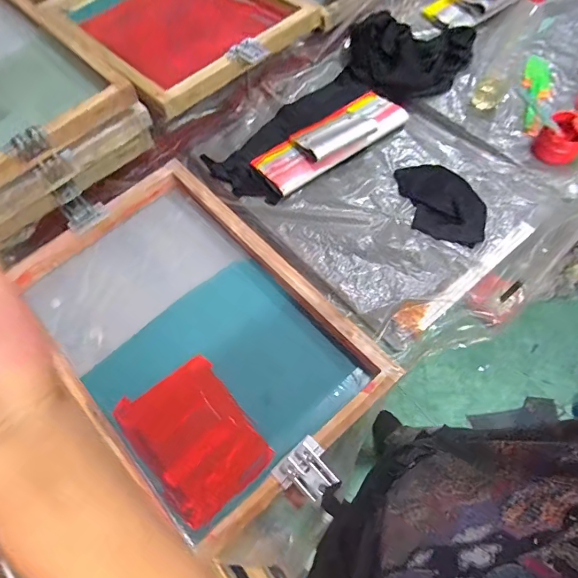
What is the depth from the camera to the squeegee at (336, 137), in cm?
89.5
